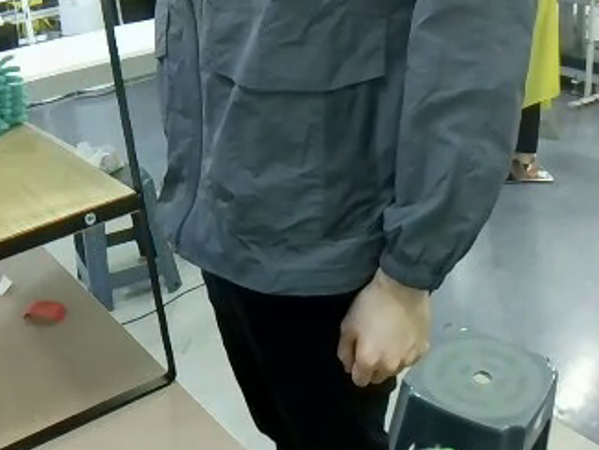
### the surface at column 152, row 406 or the surface at column 559, row 284 nearer to camera
the surface at column 152, row 406

### closest to cam between the surface at column 227, row 196 and the surface at column 583, row 253?
the surface at column 227, row 196

### How far back from the lens is the surface at column 46, row 404 in metres?
around 0.49 m

### Estimate the distance that separates the surface at column 522, row 399 and the surface at column 559, row 284. (Unit: metres)
around 1.16 m

### Which of the surface at column 522, row 399 and the surface at column 480, row 294 is at the greater distance from the camera?
the surface at column 480, row 294

### Not the pixel distance, the real one: how far is the surface at column 46, row 404 from the surface at column 152, row 406 in metres?
around 0.09 m

